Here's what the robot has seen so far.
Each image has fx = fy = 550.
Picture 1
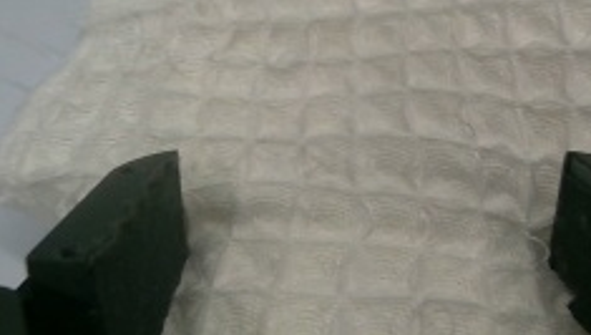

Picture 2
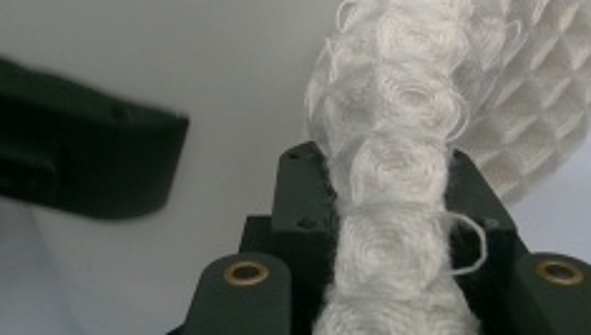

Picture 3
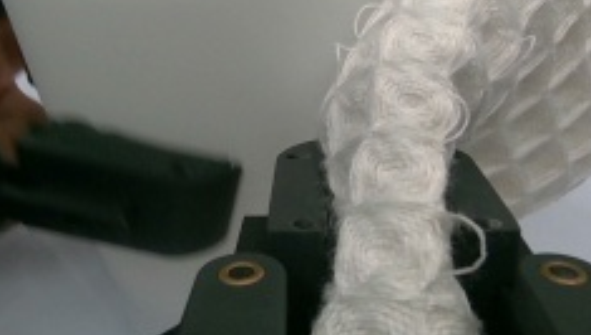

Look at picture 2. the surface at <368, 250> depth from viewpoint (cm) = 7.1
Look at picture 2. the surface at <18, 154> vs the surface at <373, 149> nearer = surface at <373, 149>
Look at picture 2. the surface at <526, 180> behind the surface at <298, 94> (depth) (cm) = 2.7
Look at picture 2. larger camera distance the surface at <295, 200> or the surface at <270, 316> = surface at <295, 200>
